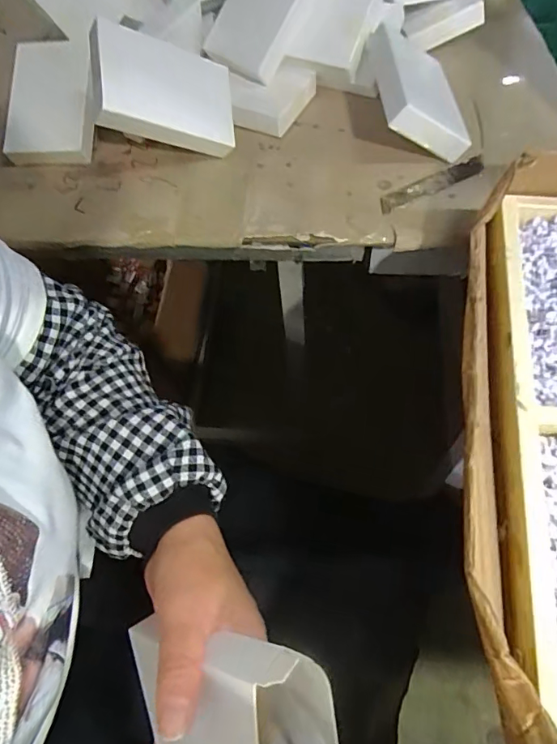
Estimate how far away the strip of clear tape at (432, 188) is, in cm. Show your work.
Edge pixels: (380, 207), (483, 163)
Physical size ≈ 9.0 cm
Apparent size = sqrt((483 - 380)^2 + (207 - 163)^2) = 112 px
Focal length ≈ 480 px
Depth = focal length * physical size / apparent size = 480 * 9.0 / 112 = 38.6 cm
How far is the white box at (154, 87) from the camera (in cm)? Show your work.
Edge pixels: (91, 69), (232, 114)
Physical size ≈ 11.6 cm
Apparent size = sqrt((232 - 91)^2 + (114 - 69)^2) = 148 px
Depth = focal length * physical size / apparent size = 480 * 11.6 / 148 = 37.6 cm
